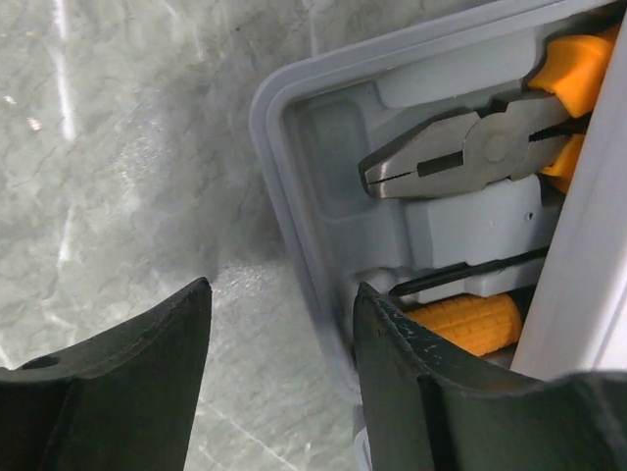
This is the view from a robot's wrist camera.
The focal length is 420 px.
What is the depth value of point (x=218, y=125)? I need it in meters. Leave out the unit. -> 0.133
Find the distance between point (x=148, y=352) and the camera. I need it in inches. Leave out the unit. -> 3.4
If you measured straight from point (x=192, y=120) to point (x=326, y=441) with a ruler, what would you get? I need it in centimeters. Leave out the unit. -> 15.4
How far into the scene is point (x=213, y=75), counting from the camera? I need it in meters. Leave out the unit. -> 0.127
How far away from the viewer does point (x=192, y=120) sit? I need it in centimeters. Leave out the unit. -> 13.1
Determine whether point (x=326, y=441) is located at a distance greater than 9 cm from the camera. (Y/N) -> Y
